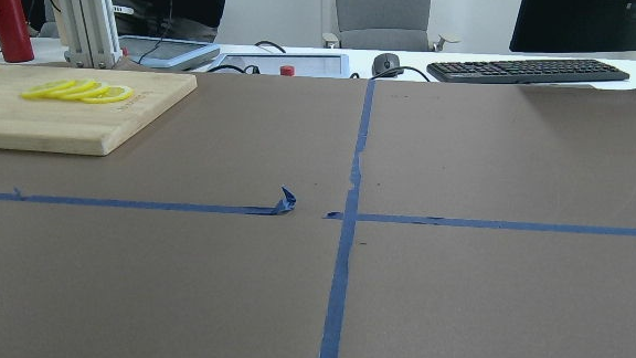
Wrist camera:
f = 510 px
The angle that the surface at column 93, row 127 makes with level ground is 1 deg.
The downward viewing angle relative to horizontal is 26 deg.
